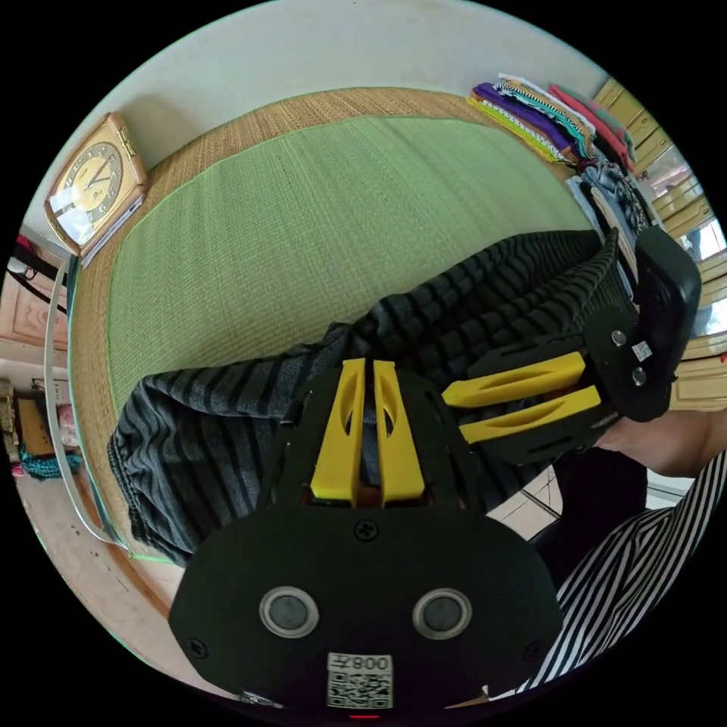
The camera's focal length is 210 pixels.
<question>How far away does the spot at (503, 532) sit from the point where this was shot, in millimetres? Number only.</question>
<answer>43</answer>
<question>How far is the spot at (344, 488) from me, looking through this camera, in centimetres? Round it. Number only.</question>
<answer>6</answer>
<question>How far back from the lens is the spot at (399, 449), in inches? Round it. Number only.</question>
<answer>3</answer>
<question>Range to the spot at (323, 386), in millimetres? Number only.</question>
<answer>102</answer>
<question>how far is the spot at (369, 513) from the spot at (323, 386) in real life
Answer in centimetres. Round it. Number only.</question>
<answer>6</answer>
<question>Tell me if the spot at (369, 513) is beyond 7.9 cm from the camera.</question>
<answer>no</answer>
